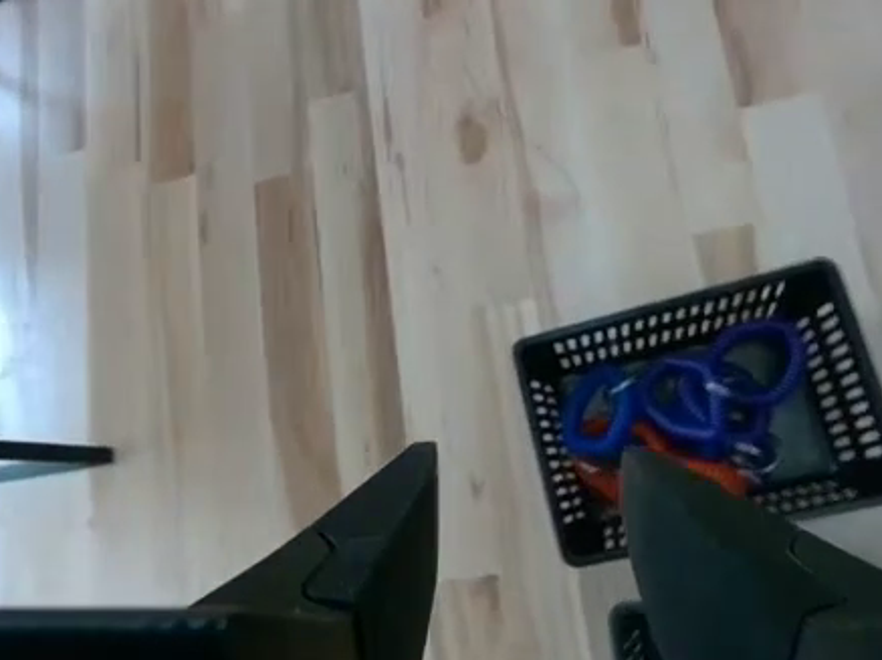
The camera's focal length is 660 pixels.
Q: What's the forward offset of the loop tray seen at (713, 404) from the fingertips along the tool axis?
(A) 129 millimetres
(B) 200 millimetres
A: B
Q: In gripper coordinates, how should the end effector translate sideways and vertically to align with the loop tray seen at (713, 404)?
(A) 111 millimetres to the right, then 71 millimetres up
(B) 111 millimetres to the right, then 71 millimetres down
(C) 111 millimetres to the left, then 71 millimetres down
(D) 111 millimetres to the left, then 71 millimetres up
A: B
